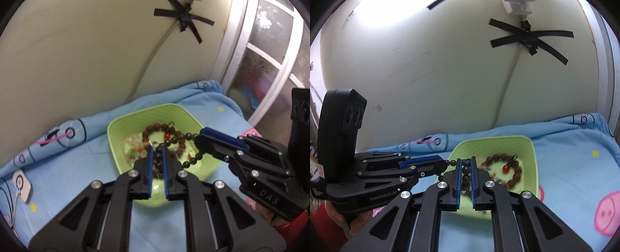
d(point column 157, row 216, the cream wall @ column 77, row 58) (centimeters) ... 29.6
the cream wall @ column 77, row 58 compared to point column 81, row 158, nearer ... cream wall @ column 77, row 58
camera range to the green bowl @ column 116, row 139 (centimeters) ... 21.8
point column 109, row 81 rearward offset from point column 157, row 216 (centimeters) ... 6.3
